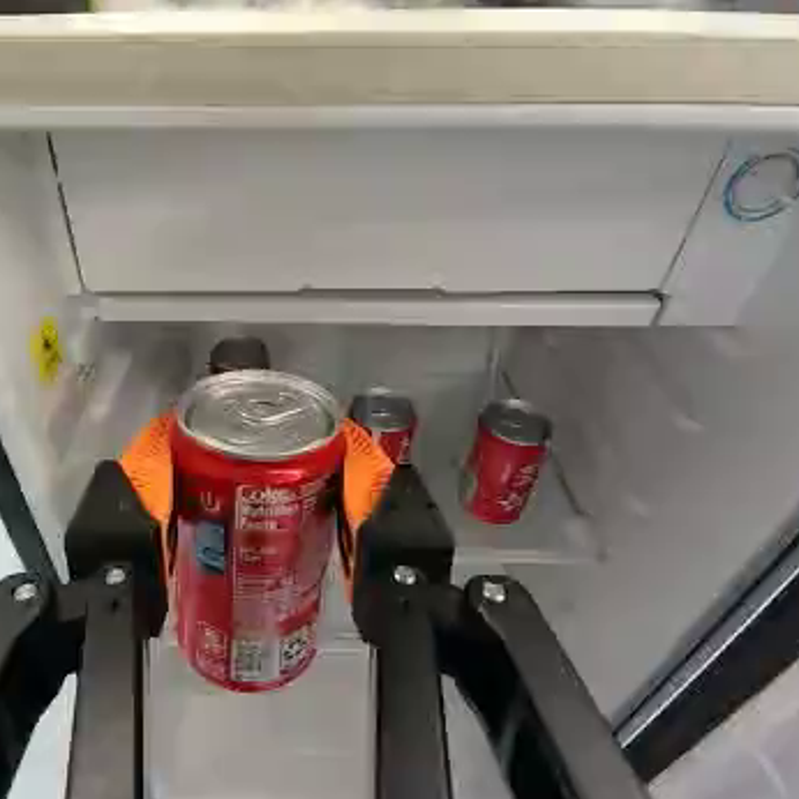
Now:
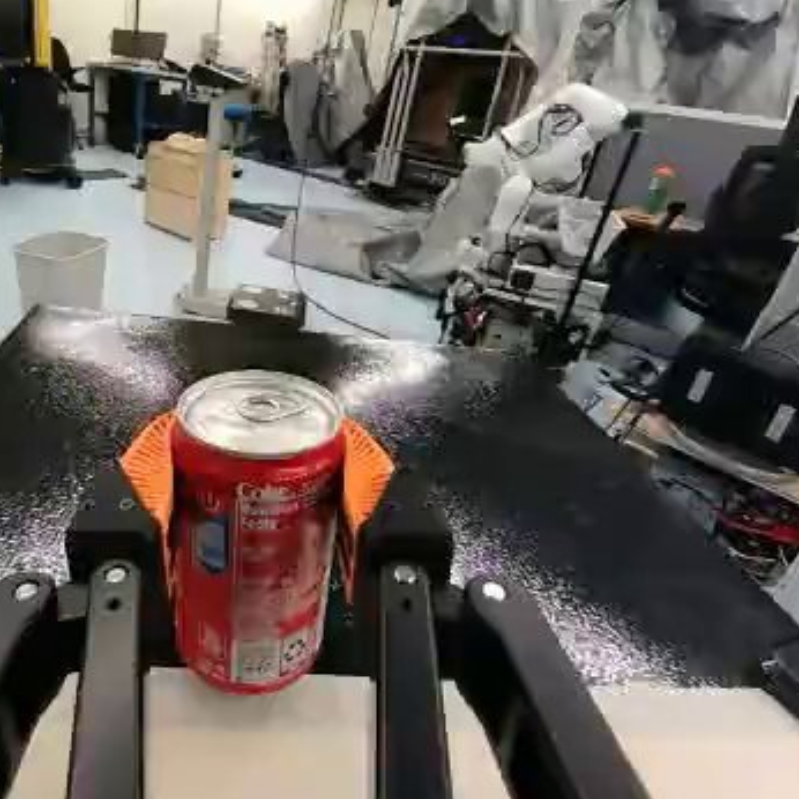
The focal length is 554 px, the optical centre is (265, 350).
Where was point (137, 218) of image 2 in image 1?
hidden
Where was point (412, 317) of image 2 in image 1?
hidden
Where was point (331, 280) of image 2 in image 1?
hidden
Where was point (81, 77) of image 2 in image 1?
out of view
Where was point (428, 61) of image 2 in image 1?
out of view
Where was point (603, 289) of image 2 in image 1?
hidden
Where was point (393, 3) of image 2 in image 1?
out of view
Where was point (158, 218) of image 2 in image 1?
hidden
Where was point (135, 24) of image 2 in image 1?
out of view
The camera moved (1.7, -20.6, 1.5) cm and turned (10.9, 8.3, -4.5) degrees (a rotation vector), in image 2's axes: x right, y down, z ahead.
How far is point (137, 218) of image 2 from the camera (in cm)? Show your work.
In image 1: hidden, so can't triangulate
Estimated depth ≈ 419.9 cm
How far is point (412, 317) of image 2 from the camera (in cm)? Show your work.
In image 1: hidden, so can't triangulate
Estimated depth ≈ 292.0 cm
